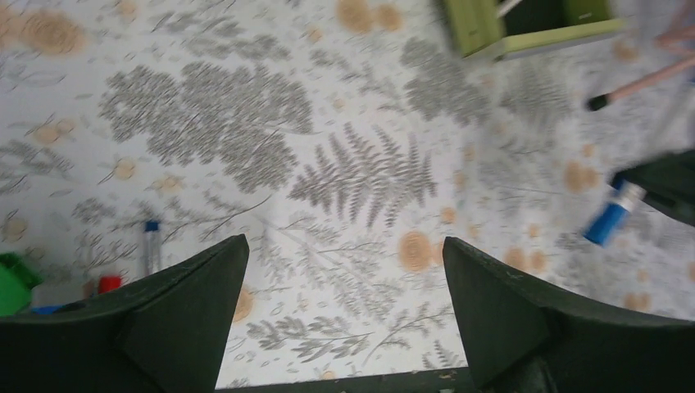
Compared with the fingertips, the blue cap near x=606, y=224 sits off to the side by 8 inches to the right.
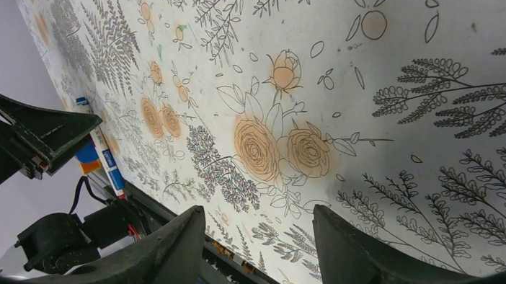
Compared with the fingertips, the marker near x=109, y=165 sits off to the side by 9 inches to the left.
